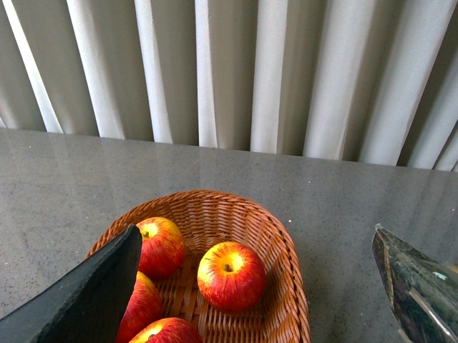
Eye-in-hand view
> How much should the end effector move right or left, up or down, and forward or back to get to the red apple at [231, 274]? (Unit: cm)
Left 0.6 cm / down 15.8 cm / forward 11.8 cm.
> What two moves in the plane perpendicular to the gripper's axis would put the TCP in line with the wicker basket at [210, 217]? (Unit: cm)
Left 3.5 cm / down 19.4 cm.
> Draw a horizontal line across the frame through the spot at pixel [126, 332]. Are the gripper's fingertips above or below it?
Above.
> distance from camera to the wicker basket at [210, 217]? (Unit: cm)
Roughly 41.9 cm.
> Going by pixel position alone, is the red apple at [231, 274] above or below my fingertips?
Below.
